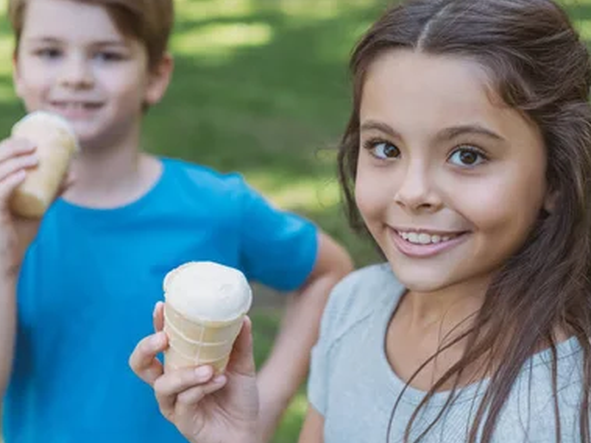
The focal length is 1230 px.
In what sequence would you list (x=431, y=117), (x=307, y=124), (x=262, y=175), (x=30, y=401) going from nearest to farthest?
(x=431, y=117), (x=30, y=401), (x=262, y=175), (x=307, y=124)

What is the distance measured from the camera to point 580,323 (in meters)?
1.77

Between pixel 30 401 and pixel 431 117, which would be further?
pixel 30 401

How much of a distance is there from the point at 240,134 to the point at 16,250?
18.2 feet

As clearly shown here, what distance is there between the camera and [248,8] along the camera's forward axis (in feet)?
45.1

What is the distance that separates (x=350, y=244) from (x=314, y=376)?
11.4ft

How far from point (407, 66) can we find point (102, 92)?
2.80 feet

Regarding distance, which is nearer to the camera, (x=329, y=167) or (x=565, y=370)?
(x=565, y=370)

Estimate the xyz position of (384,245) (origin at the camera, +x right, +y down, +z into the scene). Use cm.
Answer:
(13, 4, 178)

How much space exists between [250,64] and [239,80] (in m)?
0.78

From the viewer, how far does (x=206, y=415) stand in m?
1.82

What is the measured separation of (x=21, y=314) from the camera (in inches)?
89.7

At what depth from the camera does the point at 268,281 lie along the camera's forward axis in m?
2.55

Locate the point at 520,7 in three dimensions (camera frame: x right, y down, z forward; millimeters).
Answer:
(324, -309, 1763)

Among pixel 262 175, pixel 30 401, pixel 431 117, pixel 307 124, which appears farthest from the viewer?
pixel 307 124

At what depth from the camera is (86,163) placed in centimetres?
240

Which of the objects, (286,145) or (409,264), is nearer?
(409,264)

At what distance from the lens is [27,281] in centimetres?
229

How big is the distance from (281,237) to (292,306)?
21cm

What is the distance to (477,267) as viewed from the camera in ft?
5.72

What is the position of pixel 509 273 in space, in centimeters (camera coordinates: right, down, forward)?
(31, 8, 178)

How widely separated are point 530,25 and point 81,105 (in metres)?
0.98

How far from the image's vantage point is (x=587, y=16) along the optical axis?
13.7 m
